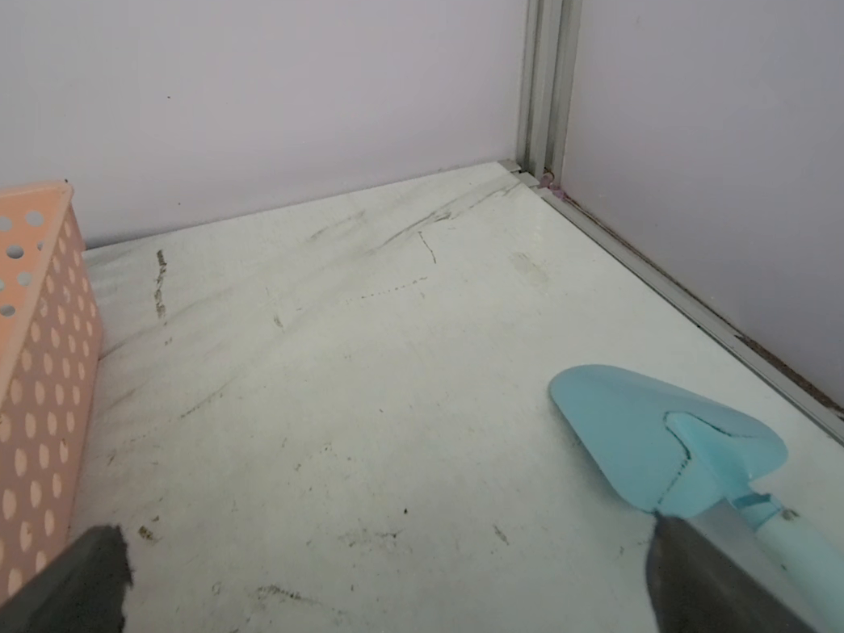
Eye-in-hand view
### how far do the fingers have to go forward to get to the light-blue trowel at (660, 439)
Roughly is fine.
9 centimeters

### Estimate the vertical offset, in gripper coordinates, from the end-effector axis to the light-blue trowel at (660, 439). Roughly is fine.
down by 7 centimeters

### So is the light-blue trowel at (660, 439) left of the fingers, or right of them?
right

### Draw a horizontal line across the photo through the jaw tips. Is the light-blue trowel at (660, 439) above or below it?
above

